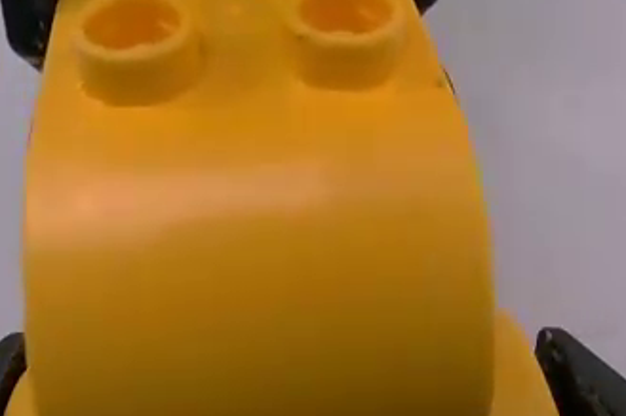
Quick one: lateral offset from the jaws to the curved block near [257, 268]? It's 0.1 inches left.
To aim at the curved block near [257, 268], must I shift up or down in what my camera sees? It has to go up to point at the curved block near [257, 268].
